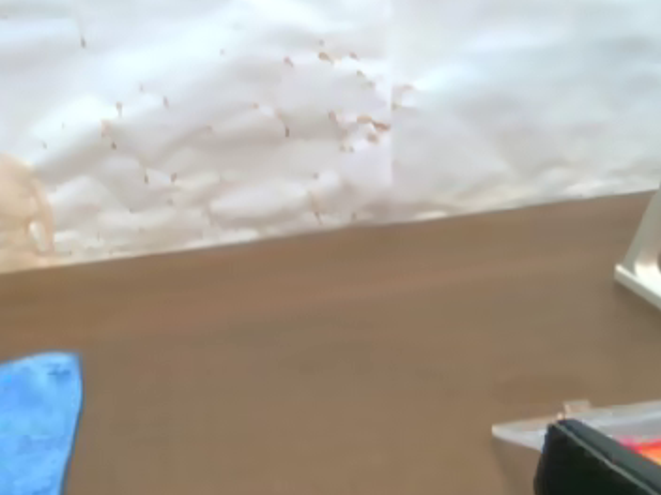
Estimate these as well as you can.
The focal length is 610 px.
5.3 inches — is point (583, 475) closer than that to the camera? True or false?
true
Of point (62, 173) and point (4, 362), which sits deeper in the scene?
point (62, 173)
How far into the scene is point (476, 60), counting from the camera?
25.3 inches
Point (359, 199) — depth?
25.9 inches
What's the length of the vector from point (4, 362) to point (62, 173)?
8.0 inches
Estimate the distance from the camera to point (122, 244).
23.6 inches
Q: distance between point (476, 60) and point (583, 475)?
24.0 inches
